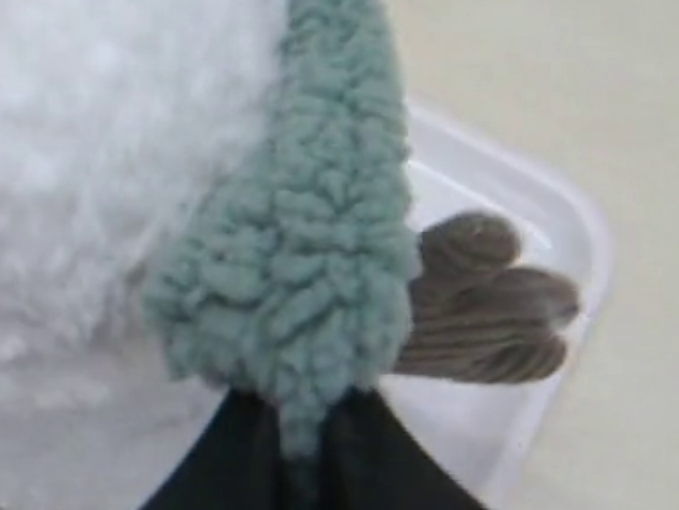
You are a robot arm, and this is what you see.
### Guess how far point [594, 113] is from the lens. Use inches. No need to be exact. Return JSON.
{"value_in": 13}

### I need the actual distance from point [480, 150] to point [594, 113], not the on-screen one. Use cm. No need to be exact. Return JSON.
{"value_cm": 4}

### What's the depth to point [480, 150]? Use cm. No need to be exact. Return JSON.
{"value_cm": 32}

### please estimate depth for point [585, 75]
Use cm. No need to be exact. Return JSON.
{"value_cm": 33}

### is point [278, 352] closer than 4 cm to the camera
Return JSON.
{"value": false}

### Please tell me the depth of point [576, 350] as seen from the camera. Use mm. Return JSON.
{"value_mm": 293}

